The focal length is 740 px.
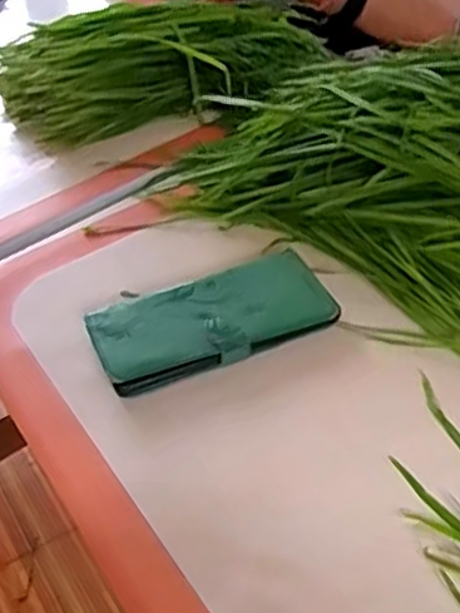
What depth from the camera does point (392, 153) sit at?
0.538 metres

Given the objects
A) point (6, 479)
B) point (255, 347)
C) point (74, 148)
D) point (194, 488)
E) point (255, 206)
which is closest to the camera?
point (194, 488)

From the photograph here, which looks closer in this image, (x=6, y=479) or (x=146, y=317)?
(x=146, y=317)

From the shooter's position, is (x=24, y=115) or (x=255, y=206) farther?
(x=24, y=115)

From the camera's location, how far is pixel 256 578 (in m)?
0.387

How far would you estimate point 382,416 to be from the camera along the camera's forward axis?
1.496 feet

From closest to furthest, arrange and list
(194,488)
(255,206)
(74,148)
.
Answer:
(194,488)
(255,206)
(74,148)

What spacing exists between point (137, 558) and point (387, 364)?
0.665ft

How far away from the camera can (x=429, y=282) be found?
0.530 m

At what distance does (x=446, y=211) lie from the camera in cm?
51.7

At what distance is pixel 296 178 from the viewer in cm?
56.9

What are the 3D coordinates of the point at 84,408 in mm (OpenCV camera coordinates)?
(-93, 65, 467)

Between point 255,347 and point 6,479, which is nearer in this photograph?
point 255,347

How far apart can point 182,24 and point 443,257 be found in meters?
0.377

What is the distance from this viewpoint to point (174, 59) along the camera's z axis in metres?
0.732

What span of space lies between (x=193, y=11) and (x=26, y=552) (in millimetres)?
856

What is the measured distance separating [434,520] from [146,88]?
19.62 inches

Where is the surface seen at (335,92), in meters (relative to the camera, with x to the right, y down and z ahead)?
(0.080, -0.165, 0.612)

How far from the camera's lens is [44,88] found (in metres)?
0.716

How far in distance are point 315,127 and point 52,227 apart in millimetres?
226

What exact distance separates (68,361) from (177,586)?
0.177 m

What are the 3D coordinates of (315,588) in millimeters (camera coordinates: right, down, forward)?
(44, 146, 379)

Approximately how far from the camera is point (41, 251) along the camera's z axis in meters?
0.601
